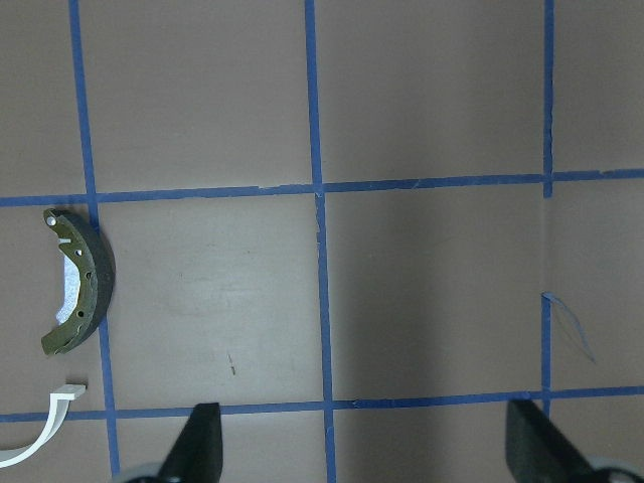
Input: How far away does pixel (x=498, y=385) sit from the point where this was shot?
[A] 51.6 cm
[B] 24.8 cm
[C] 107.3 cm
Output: A
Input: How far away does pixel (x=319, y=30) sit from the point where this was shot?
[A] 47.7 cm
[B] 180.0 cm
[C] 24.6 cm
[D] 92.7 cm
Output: A
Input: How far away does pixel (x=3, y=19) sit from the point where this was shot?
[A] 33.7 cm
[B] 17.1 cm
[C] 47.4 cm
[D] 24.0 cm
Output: C
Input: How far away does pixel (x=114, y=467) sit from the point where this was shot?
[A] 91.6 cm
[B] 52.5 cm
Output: B
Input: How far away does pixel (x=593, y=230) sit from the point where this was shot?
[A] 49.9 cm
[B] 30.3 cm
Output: A
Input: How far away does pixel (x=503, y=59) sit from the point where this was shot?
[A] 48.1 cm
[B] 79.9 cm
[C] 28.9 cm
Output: A
